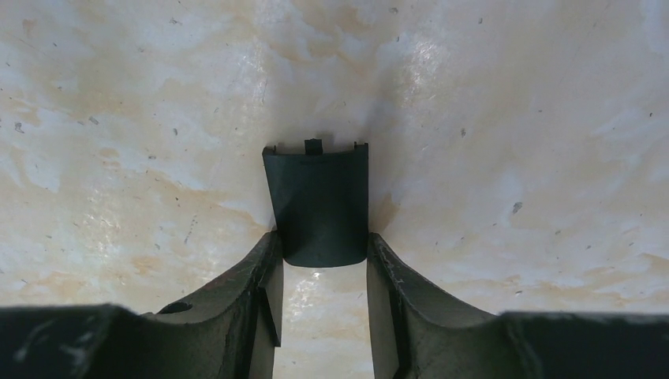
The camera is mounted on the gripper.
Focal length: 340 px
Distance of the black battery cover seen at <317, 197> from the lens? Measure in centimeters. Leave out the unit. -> 13
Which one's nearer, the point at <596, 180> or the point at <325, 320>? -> point at <596, 180>
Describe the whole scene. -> The camera looks down on a pale, speckled surface with tan marbling. Near the middle is a small dark plastic cover with a little tab at its top edge, and the tips of two black gripper fingers reach up to its lower end from the bottom of the view. Nothing else is lying on the surface.
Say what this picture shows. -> A robot gripper's two dark fingers are at a small, dark plastic piece that looks like a battery cover, over a light marbled surface.
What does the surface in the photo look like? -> It is a pale cream surface with a marbled pattern of tan patches and small dark flecks.
